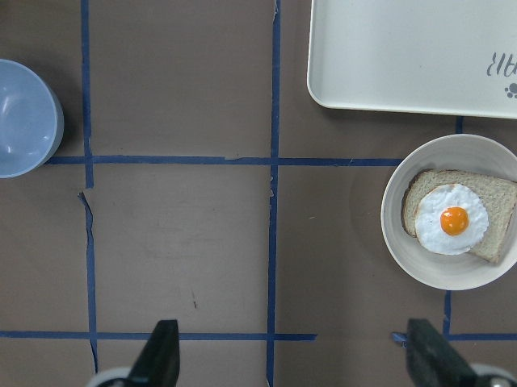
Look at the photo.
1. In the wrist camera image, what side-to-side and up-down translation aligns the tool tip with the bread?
28.9 centimetres right; 2.6 centimetres up
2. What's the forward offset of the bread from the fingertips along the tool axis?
around 32.0 centimetres
